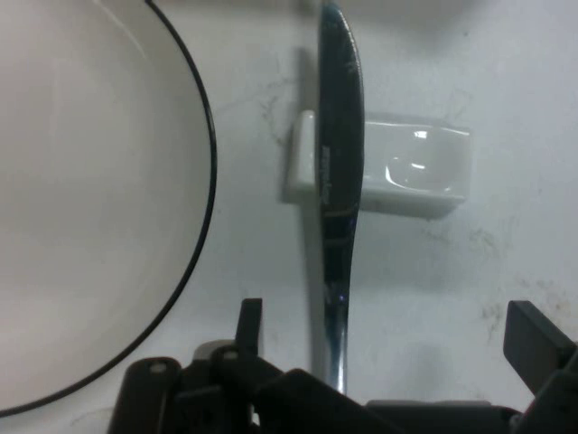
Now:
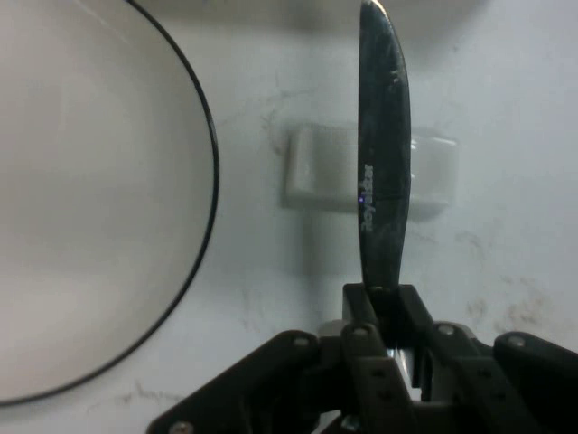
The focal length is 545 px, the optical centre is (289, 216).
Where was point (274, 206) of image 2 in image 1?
[274, 201]
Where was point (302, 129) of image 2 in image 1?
[304, 119]
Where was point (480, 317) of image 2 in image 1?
[496, 323]
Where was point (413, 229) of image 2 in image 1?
[422, 227]
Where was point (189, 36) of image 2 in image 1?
[183, 18]
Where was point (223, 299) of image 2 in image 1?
[218, 301]
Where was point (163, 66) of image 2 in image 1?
[155, 48]
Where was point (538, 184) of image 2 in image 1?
[556, 180]
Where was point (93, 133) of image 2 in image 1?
[79, 120]
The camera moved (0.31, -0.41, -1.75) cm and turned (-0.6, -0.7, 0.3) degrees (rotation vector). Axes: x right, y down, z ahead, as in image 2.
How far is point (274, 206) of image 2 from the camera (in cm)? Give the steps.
In image 1: (274, 201)
Lens distortion: small
Corrected for the turn = (274, 201) rotated by (0.6, 0.7, -0.3) degrees = (281, 195)
Shift in y = 195 - 206 = -11 px
Pixels from centre = 195 - 216 = -21 px
Depth = (focal length * move down - pixels from centre * move ahead) / shift = (545 * (-0.41) - (-21) * (-1.75)) / (-11) = (-223.45 - 36.75) / (-11) = -260.2 / (-11) = 23.7 cm
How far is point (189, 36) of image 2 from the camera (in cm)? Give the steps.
In image 1: (183, 18)
Lens distortion: small
Corrected for the turn = (183, 18) rotated by (0.6, 0.7, -0.3) degrees = (188, 13)
Shift in y = 13 - 36 = -23 px
Pixels from centre = 13 - 216 = -203 px
Depth = (focal length * move down - pixels from centre * move ahead) / shift = (545 * (-0.41) - (-203) * (-1.75)) / (-23) = (-223.45 - 355.25) / (-23) = -578.7 / (-23) = 25.2 cm
